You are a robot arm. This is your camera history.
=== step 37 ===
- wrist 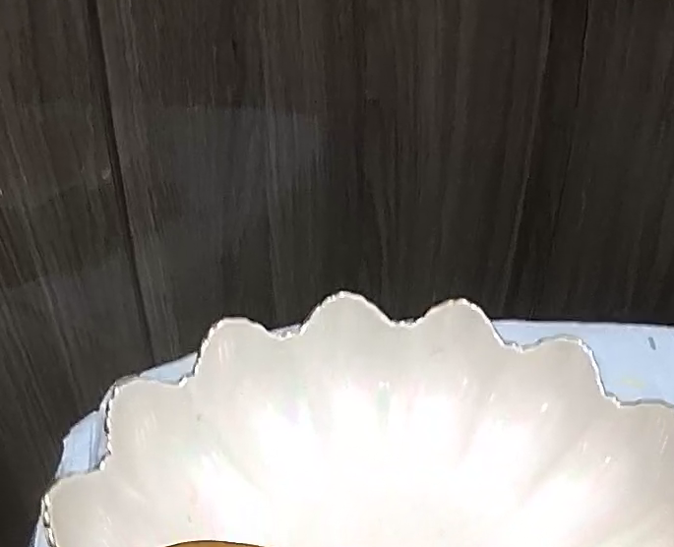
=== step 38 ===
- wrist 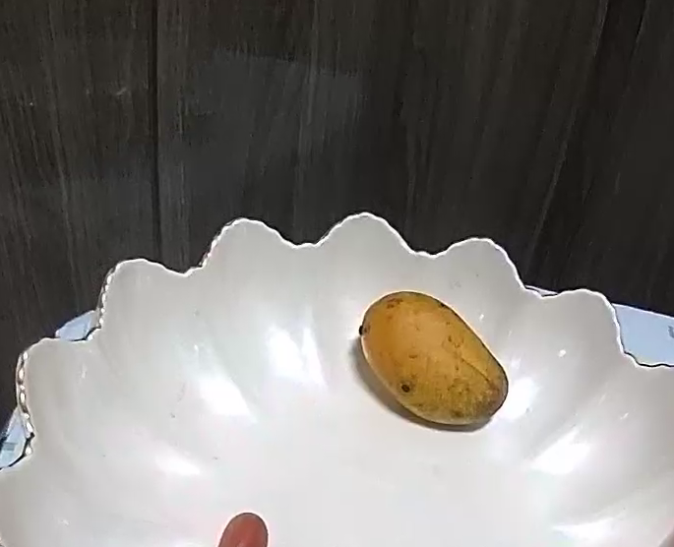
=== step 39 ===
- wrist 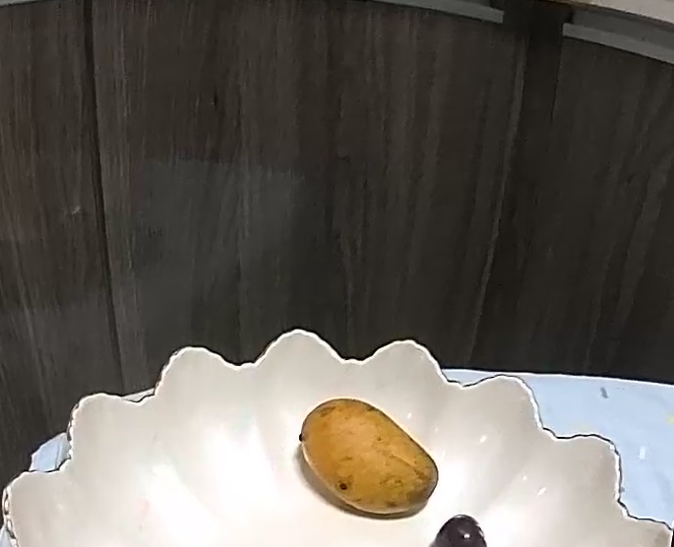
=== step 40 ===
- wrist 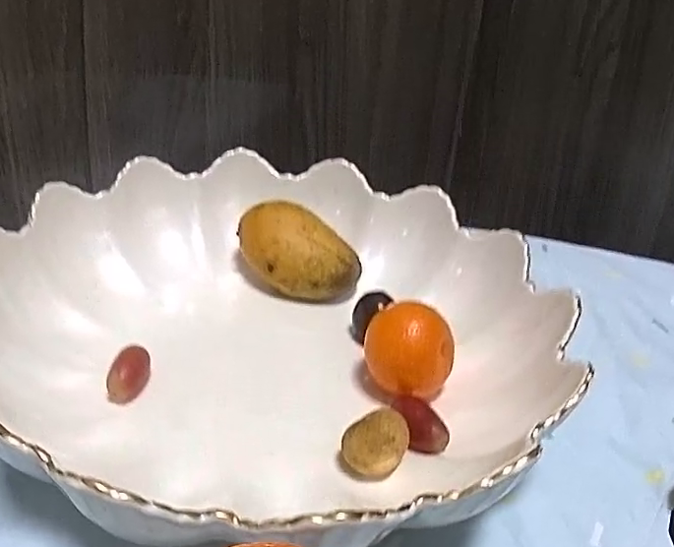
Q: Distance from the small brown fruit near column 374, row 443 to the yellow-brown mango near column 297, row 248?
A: approximately 140 mm
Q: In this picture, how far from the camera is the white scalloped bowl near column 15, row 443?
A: approximately 154 mm
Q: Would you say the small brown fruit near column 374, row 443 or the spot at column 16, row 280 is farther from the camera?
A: the spot at column 16, row 280
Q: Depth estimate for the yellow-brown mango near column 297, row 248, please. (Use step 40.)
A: approximately 336 mm
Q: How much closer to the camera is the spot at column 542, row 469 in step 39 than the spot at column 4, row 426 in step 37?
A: 64 mm
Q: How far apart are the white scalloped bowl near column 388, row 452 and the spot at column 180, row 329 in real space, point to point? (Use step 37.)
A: approximately 198 mm
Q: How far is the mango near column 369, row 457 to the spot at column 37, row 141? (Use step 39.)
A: approximately 267 mm
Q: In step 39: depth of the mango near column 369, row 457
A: approximately 288 mm
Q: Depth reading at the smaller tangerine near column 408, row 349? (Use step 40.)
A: approximately 265 mm
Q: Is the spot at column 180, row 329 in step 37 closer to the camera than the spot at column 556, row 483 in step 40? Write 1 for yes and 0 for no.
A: 0
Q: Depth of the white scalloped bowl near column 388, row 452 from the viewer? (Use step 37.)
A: approximately 297 mm
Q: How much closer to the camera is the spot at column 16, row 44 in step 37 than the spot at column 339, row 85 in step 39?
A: 190 mm
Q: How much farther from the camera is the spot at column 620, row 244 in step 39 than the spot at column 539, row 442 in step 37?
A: 267 mm
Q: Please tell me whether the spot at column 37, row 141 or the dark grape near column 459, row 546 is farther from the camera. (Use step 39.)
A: the spot at column 37, row 141
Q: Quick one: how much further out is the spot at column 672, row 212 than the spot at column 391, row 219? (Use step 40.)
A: approximately 158 mm
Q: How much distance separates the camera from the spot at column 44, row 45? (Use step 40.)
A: approximately 389 mm
